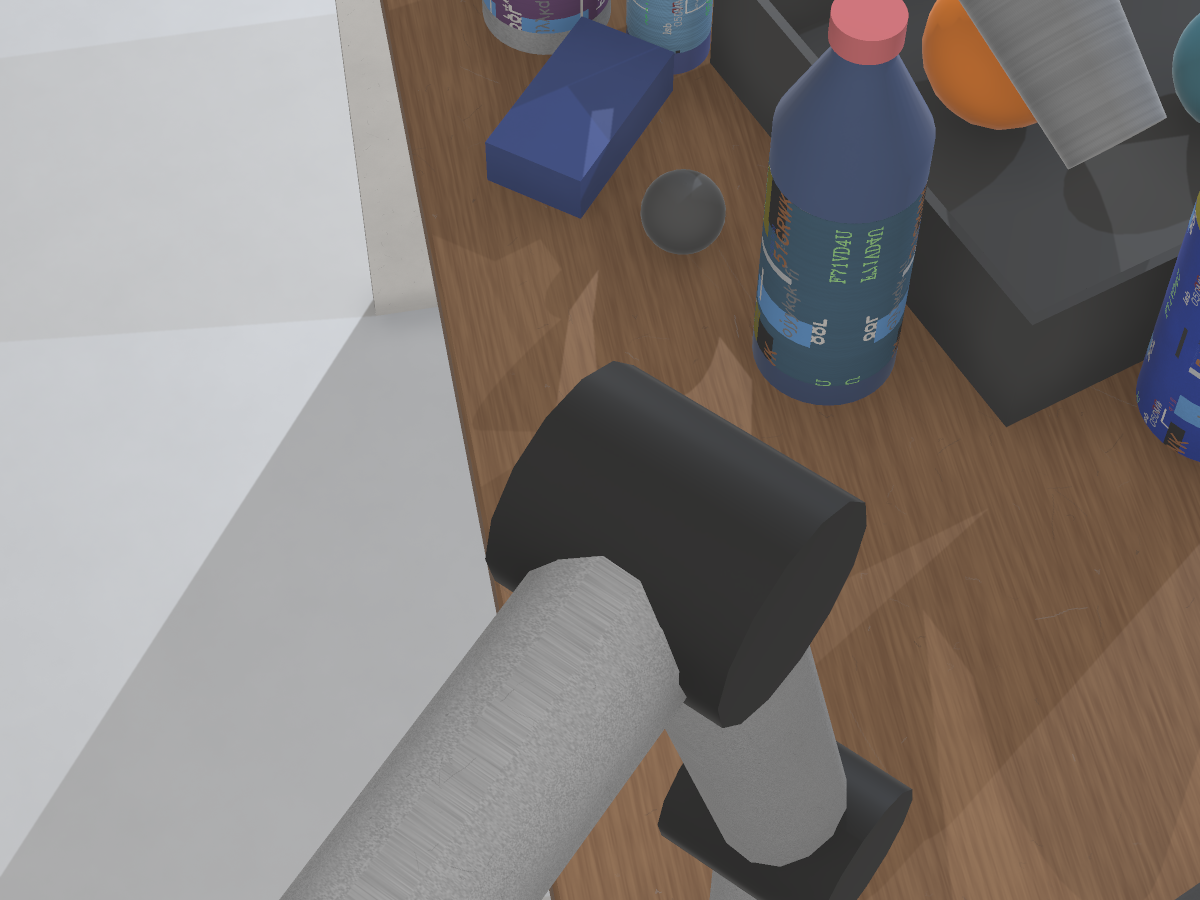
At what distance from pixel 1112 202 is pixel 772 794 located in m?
0.565

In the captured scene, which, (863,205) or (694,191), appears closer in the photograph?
(863,205)

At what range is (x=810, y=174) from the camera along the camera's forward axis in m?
0.919

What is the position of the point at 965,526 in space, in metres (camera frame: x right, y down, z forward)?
(0.160, 0.034, 1.001)

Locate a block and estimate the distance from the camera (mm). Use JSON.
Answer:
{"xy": [580, 117], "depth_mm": 1102}

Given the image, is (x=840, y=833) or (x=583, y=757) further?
(x=840, y=833)

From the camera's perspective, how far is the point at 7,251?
213.6 centimetres

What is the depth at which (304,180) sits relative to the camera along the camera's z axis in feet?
7.174

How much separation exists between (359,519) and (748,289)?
3.091 ft

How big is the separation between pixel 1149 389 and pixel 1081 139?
11.5 cm

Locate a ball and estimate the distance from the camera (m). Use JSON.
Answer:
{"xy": [683, 211], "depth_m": 1.057}

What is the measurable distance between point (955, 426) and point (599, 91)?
24.3 centimetres

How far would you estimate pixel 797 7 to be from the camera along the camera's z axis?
1.155m

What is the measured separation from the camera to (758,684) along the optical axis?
48.5cm

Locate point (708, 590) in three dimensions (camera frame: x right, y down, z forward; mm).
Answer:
(22, 28, 457)

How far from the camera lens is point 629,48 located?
44.42 inches

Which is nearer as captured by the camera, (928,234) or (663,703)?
(663,703)

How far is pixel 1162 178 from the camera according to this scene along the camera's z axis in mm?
1113

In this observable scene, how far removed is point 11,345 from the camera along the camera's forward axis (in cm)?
207.3
